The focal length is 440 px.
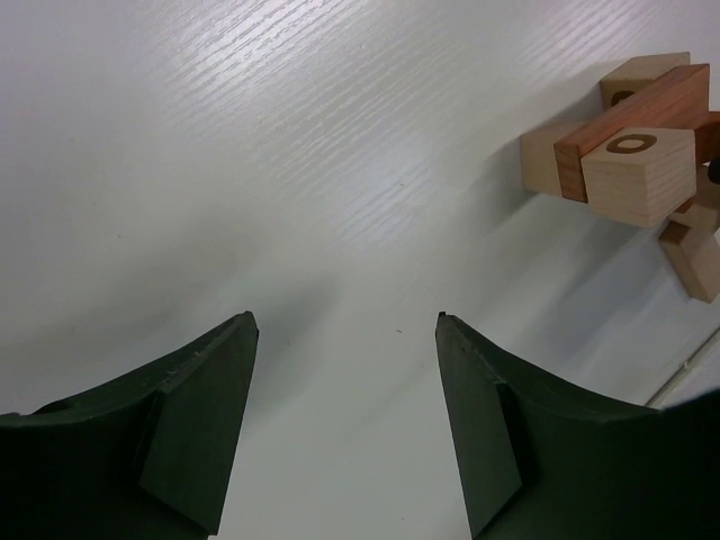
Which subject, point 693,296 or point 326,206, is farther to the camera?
point 693,296

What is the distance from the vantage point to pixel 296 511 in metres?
0.245

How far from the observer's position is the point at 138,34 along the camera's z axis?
14.6 cm

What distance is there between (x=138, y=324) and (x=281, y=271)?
0.061 m

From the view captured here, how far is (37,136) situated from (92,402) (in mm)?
112

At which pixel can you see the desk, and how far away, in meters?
(281, 168), 0.182 meters

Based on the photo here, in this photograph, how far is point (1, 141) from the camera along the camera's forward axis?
5.51 inches

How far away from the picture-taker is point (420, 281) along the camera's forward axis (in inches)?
9.12

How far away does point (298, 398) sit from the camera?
0.726 ft

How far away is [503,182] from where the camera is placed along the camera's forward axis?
0.772 ft

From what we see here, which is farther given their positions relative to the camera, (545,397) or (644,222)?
(644,222)

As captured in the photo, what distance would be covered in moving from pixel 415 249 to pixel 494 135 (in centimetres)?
7.0

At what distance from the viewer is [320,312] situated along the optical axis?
0.211 m

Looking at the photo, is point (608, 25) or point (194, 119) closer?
point (194, 119)

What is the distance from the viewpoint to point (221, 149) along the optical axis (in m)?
0.169

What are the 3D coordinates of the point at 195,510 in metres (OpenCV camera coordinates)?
(-0.037, 0.053, 0.096)

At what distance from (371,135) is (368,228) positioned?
0.042 m

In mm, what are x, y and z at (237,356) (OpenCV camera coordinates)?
(-37, 25, 130)
